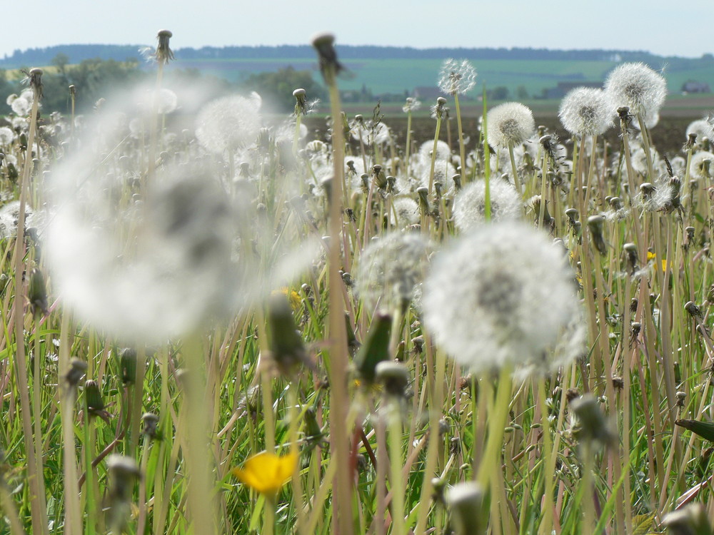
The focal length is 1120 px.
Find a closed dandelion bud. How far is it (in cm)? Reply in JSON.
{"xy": [284, 337], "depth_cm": 35.9}
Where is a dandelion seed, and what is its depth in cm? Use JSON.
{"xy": [504, 302], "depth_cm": 35.1}
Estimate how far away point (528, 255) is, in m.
0.366
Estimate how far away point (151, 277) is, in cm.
37.2
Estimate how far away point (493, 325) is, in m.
0.351
